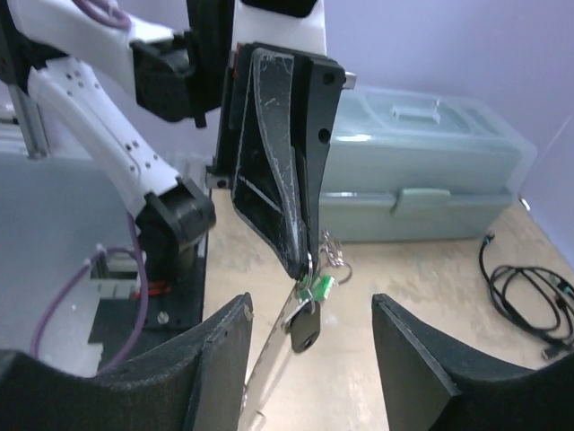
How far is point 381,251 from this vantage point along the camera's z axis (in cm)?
67.7

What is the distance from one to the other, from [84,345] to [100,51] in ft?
1.07

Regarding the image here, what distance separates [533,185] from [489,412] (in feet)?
3.33

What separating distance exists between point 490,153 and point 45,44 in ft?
2.03

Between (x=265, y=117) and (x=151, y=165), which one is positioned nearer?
(x=265, y=117)

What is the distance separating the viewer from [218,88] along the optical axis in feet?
1.09

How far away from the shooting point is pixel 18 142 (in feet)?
2.40

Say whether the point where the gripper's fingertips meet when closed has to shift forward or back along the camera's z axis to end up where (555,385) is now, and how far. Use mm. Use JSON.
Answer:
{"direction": "back", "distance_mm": 110}

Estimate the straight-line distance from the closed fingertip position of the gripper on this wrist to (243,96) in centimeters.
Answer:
13.0

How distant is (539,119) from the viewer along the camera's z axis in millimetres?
802

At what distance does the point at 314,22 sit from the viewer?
0.23 m

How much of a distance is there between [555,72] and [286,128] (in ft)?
2.54

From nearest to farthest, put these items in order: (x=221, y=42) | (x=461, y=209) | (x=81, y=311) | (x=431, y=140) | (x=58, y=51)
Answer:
(x=221, y=42), (x=58, y=51), (x=81, y=311), (x=431, y=140), (x=461, y=209)

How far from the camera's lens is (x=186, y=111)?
0.34 m

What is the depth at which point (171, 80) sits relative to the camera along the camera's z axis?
32.6cm

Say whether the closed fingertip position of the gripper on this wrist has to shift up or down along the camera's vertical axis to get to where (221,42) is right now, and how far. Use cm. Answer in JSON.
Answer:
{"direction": "up", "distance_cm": 15.0}

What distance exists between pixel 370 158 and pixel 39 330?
0.47 m

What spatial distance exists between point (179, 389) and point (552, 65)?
90.4cm

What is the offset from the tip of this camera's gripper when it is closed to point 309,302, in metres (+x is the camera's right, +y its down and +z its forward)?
(0.002, 0.017, 0.055)

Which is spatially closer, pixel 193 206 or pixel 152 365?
pixel 152 365

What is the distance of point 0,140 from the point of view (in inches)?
28.62

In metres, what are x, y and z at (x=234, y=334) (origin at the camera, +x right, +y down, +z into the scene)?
(-0.014, 0.033, 0.108)

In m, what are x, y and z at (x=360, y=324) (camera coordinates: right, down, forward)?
(0.106, 0.158, 0.557)

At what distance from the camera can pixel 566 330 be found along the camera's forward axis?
0.60 metres

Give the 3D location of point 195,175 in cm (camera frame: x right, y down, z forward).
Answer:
(-17.0, -7.5, 75.2)

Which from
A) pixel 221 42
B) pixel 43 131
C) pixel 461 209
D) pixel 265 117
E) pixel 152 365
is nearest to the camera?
pixel 152 365

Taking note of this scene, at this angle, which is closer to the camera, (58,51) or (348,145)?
(58,51)
